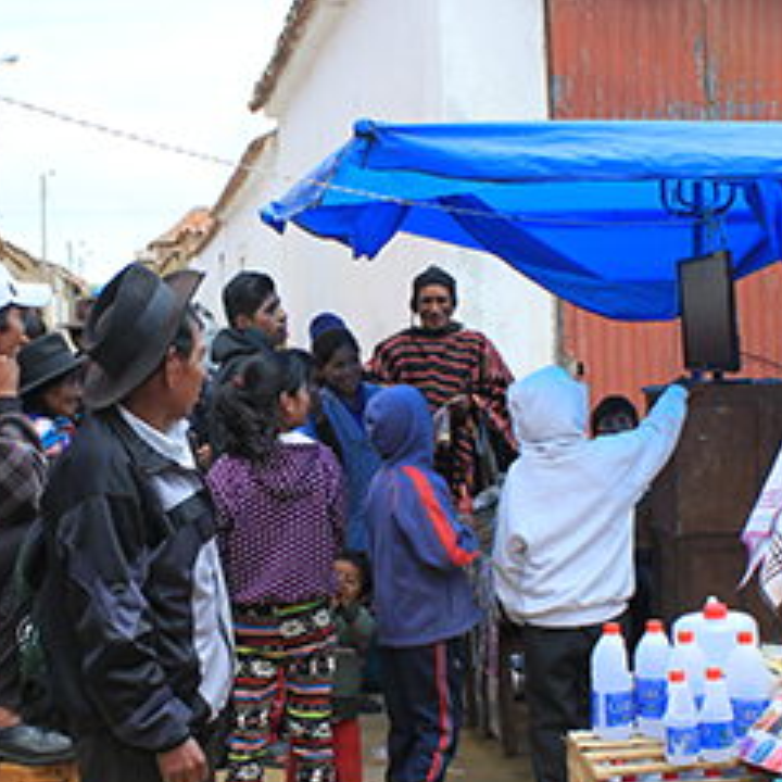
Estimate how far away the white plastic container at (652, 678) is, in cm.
393.4
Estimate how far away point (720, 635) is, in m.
3.797
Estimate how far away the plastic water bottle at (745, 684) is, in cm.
372.3
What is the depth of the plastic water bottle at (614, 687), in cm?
410.9
